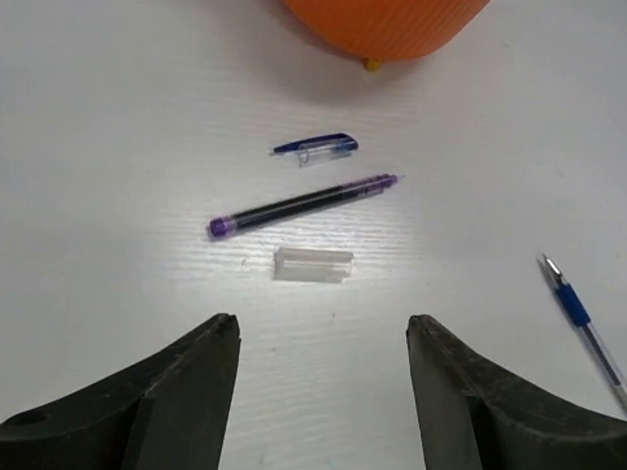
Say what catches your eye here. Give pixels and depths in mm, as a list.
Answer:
- purple pen [301,207]: 280 mm
- blue cap [314,147]: 296 mm
- blue pen [591,336]: 327 mm

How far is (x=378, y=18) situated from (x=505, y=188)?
14.3 cm

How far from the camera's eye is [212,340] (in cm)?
12.3

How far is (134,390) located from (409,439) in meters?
0.210

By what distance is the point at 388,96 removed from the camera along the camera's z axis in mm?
328

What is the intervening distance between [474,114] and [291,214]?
0.524 feet

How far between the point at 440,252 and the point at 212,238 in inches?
5.40

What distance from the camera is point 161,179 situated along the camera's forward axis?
260mm

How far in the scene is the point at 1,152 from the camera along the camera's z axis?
0.238 metres

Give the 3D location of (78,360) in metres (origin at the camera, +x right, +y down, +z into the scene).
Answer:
(-0.102, 0.055, 0.222)

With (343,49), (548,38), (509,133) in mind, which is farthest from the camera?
(548,38)

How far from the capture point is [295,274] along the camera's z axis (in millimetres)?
269

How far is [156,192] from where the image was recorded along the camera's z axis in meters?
0.257

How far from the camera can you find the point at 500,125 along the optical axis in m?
0.356

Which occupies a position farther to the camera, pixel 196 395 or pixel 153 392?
pixel 196 395

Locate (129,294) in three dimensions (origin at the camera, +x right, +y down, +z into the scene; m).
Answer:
(-0.085, 0.028, 0.238)

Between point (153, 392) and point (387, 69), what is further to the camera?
point (387, 69)

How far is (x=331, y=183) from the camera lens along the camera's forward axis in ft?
0.962
